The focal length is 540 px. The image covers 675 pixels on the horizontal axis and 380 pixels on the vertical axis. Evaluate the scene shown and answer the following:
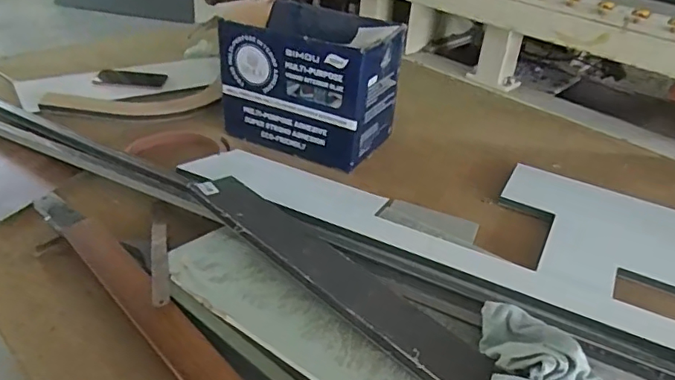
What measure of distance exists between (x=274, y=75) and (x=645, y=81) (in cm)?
118.7

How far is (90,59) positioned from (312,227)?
1.14 m

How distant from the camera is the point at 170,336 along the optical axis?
62.3 centimetres

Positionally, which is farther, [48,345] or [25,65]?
[25,65]

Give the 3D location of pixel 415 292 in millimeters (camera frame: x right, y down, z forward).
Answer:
(99, 130, 678)

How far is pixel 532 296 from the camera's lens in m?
0.75

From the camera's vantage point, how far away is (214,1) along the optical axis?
1.84 m

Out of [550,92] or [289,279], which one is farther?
[550,92]

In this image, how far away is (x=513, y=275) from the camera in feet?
2.55

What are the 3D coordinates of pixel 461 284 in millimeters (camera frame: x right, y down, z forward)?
(170, 128, 728)

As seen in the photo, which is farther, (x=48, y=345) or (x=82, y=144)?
(x=82, y=144)

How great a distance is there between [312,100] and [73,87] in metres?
0.59

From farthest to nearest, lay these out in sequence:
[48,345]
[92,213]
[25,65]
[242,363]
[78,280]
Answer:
[25,65] > [92,213] > [78,280] > [48,345] > [242,363]

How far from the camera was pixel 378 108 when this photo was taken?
105.7cm

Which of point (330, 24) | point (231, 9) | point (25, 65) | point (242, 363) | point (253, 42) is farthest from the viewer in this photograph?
point (231, 9)

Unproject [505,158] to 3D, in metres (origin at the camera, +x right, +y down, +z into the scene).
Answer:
(0.360, -0.068, 1.141)

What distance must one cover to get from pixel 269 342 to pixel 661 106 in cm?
148.2

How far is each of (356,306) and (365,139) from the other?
0.49m

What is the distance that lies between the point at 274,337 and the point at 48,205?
0.44 metres

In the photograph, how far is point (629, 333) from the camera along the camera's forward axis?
2.299 feet

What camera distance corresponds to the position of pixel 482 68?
1477mm

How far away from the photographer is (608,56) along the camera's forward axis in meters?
1.01

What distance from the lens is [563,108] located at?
4.624 ft
